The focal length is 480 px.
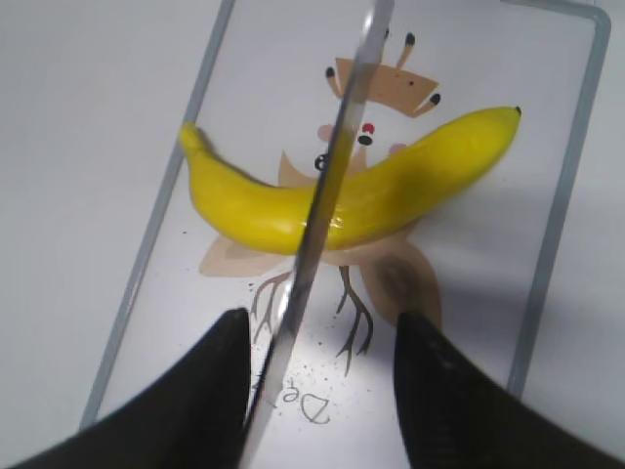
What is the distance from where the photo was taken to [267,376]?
0.871 ft

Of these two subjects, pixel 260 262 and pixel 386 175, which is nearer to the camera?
pixel 386 175

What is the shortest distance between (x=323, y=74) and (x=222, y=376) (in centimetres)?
22.7

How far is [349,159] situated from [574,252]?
0.131 meters

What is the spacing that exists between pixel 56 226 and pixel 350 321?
189 mm

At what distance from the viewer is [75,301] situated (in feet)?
0.954

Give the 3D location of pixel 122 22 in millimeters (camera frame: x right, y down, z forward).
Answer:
(-123, -125, 308)

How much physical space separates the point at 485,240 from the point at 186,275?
0.558 ft

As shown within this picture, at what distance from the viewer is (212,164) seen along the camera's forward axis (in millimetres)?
265

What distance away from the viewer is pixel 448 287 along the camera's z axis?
0.261 metres

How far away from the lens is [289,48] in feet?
0.947

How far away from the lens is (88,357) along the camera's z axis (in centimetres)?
28.5

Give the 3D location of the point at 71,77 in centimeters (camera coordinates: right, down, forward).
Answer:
(-15.5, -9.0, 30.8)

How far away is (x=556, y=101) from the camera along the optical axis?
267 mm

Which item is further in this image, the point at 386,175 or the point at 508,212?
the point at 508,212

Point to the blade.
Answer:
(327, 187)

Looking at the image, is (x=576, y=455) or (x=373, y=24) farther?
(x=373, y=24)

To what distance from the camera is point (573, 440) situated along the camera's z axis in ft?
0.224
